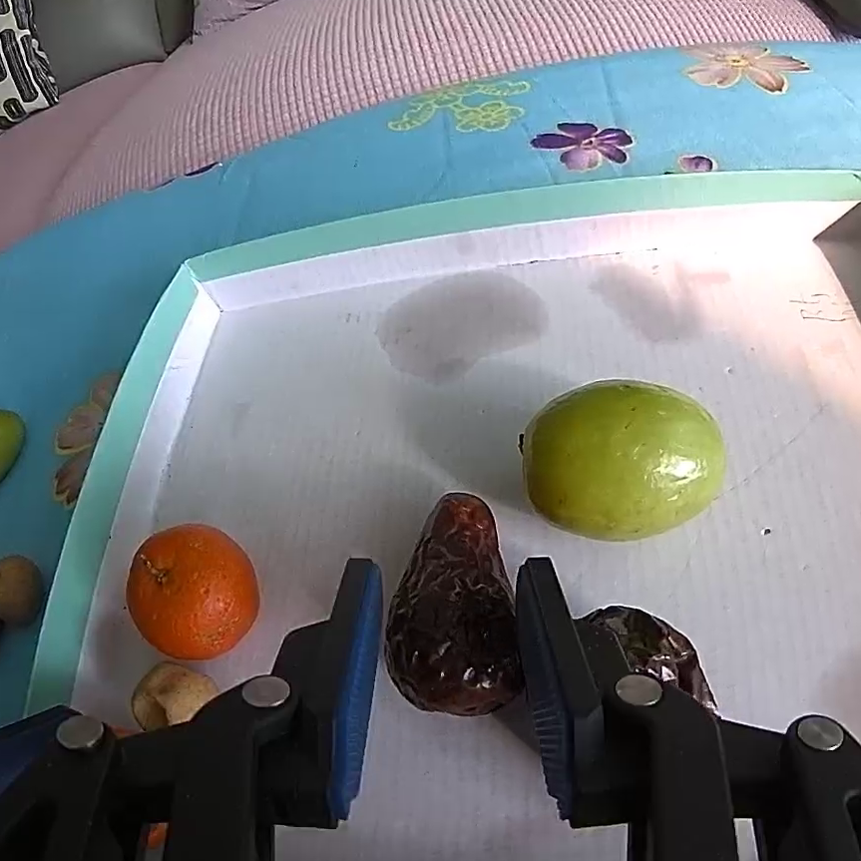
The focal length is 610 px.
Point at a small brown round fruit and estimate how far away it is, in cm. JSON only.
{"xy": [14, 587], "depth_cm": 18.0}
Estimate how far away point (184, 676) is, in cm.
14.2
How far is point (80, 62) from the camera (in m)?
0.727
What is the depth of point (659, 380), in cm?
18.1
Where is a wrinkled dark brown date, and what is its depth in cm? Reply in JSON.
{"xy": [452, 654], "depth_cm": 12.1}
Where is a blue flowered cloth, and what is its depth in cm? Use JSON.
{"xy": [36, 334], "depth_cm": 29.9}
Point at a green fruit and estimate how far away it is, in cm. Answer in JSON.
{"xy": [619, 460], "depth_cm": 13.2}
